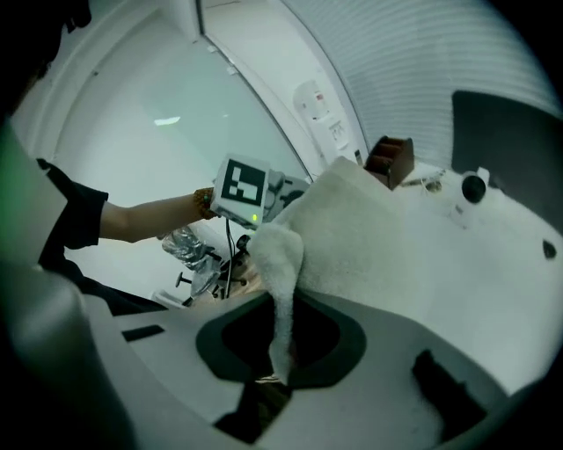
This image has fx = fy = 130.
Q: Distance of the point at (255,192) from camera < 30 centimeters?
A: yes
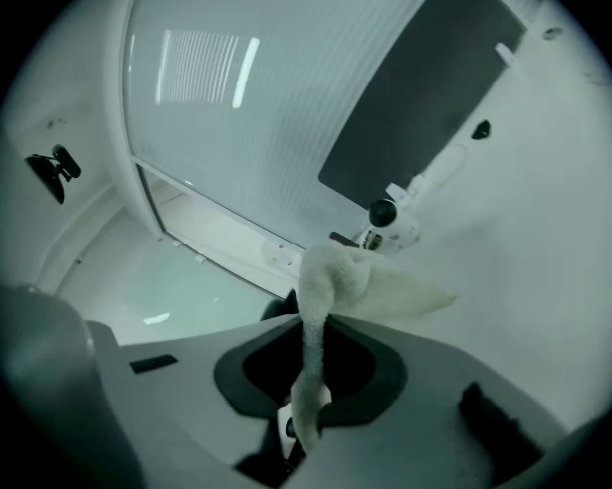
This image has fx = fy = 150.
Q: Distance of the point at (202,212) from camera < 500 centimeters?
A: yes
